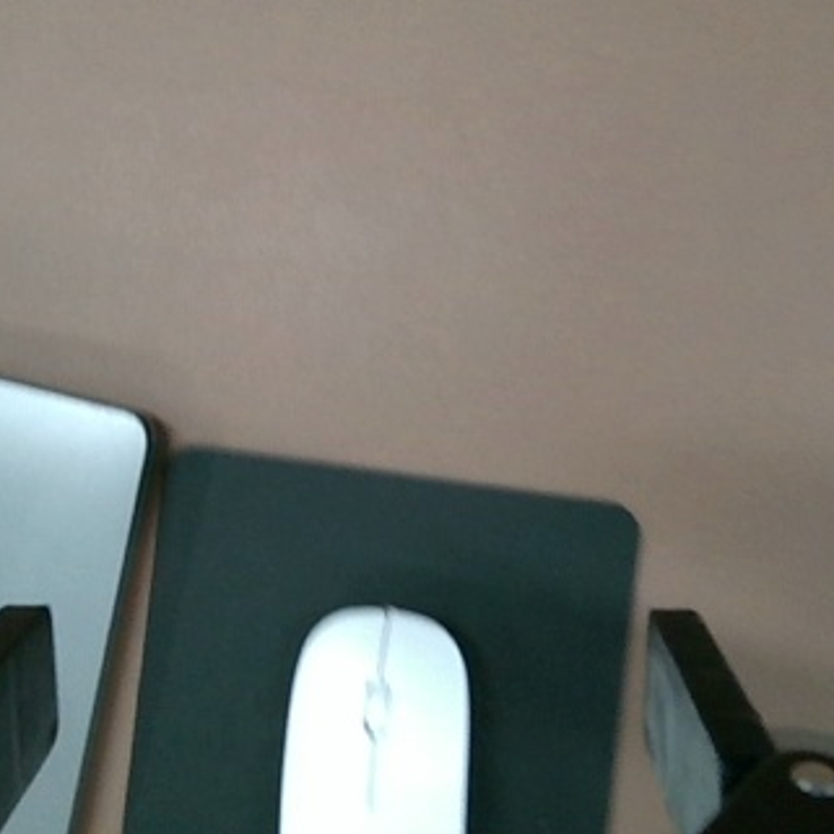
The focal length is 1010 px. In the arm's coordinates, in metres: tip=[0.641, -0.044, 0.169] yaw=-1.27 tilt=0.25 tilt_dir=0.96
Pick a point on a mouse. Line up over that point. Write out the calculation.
Mouse: at (380, 744)
Where the gripper would land: (464, 524)
Gap right in the picture: about -0.027 m
Gap up in the picture: about -0.066 m
Picture right, in the arm's axes = (cos(yaw), sin(yaw)) = (cos(-1.27), sin(-1.27)) = (0.296, -0.955)
Picture up, in the arm's axes = (-sin(yaw), cos(yaw)) = (0.955, 0.296)
Move = gap right * picture right + gap up * picture up = -0.027 * (0.296, -0.955) + (-0.066) * (0.955, 0.296) = (-0.071, 0.006) m
Goal = tip + move = (0.641, -0.044) + (-0.071, 0.006) = (0.570, -0.038) m
Length of the move = sqrt((-0.071)^2 + 0.006^2) = 0.071 m
Lined up before the move (within 0.02 m)? 0.071 >= 0.02, so no
